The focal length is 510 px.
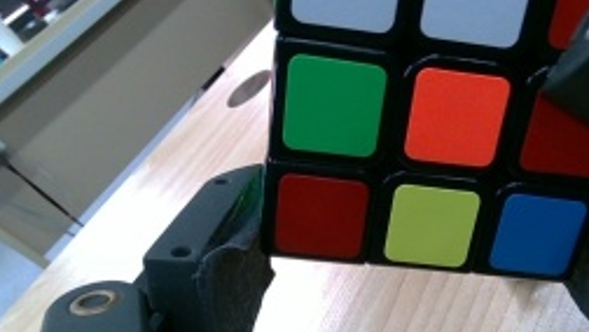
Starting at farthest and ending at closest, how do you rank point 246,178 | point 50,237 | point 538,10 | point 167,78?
point 167,78 → point 50,237 → point 246,178 → point 538,10

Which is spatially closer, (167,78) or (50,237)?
(50,237)

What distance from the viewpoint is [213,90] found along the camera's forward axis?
0.521 meters

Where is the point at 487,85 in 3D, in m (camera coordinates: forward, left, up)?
(0.073, -0.029, 0.012)

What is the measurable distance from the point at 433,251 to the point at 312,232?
0.069ft

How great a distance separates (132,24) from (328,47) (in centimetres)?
169.2

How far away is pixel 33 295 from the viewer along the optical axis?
418 millimetres

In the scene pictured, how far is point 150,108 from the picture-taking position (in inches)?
65.84

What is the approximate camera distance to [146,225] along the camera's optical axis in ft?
1.271

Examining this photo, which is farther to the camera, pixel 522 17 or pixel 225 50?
pixel 225 50

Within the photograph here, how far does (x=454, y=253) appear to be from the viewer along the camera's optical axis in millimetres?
83

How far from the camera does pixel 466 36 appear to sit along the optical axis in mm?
71

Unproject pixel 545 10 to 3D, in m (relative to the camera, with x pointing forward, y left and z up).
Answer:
(0.068, -0.035, 0.022)

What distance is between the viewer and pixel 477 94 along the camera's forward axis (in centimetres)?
7.3

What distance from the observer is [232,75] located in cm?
52.0

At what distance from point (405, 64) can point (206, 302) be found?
0.145ft

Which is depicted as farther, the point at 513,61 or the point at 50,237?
the point at 50,237

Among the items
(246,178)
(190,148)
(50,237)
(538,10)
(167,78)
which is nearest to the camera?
(538,10)

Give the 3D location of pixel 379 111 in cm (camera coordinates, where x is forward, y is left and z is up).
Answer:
(7.7, -1.3, 0.8)

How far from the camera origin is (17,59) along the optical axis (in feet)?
4.731

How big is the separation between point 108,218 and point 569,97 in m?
0.425

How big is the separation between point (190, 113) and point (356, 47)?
0.453 m

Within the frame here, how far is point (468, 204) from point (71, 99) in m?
1.594
